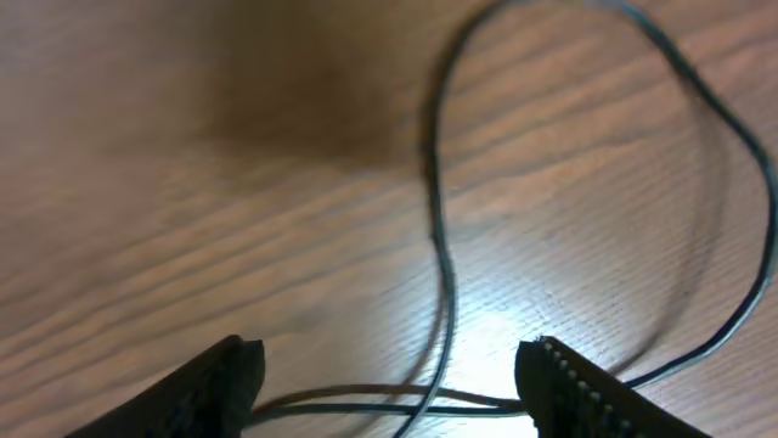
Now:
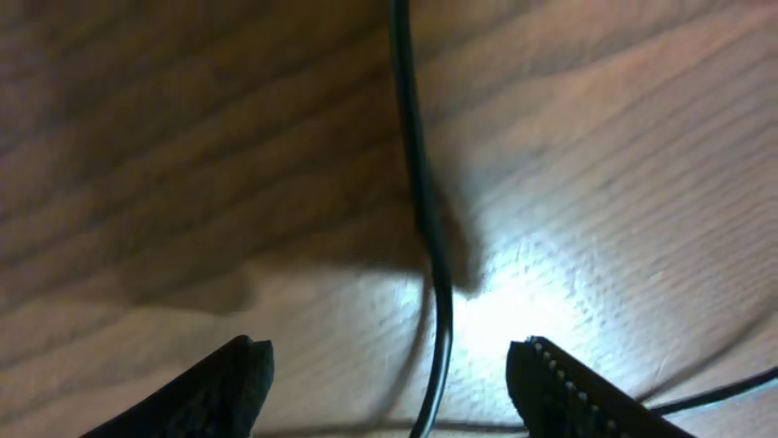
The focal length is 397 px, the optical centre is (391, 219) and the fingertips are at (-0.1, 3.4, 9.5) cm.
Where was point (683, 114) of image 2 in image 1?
[588, 200]
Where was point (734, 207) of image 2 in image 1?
[629, 256]
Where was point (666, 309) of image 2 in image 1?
[596, 320]
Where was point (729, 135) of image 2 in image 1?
[617, 213]
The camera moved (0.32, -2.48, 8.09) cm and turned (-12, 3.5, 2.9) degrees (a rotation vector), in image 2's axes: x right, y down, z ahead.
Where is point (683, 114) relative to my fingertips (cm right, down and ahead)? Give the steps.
Match in image 1: (588, 200)
Lens distortion: small
With the camera's turn undone = (588, 200) rotated by (12, -3.5, -2.9) degrees = (561, 107)
Disparity in x = 561 − 683 = -122 px
Pixels from centre = 561 − 391 = 170 px
Depth = (focal length × move right − pixels from centre × move ahead) / disparity = (397 × 0.32 − 170 × 8.09) / (-122) = (127.04 − 1375.3) / (-122) = -1248.26 / (-122) = 10.2 cm
Right of the camera = (x − centre x) × depth / focal length = (683 − 391) × 10.2 / 397 = 7.5 cm
Down from the camera = (y − centre y) × depth / focal length = (114 − 219) × 10.2 / 397 = -2.7 cm
Offset = (right, down, depth) − fingertips = (7.5, -2.7, 10.2) − (-0.1, 3.4, 9.5) = (7.6, -6.1, 0.7) cm
If I closed now, would that point be between the fingertips? no
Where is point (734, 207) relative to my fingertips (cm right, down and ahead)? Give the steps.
Match in image 1: (629, 256)
Lens distortion: small
With the camera's turn undone = (629, 256) rotated by (12, -3.5, -2.9) degrees = (598, 162)
Disparity in x = 598 − 734 = -136 px
Pixels from centre = 598 − 391 = 207 px
Depth = (focal length × move right − pixels from centre × move ahead) / disparity = (397 × 0.32 − 207 × 8.09) / (-136) = (127.04 − 1674.63) / (-136) = -1547.59 / (-136) = 11.4 cm
Right of the camera ≈ 10.0 cm
Down from the camera ≈ -0.4 cm
Offset = (right, down, depth) − fingertips = (10.0, -0.4, 11.4) − (-0.1, 3.4, 9.5) = (10.1, -3.8, 1.9) cm
If I closed now, would that point be between the fingertips? no
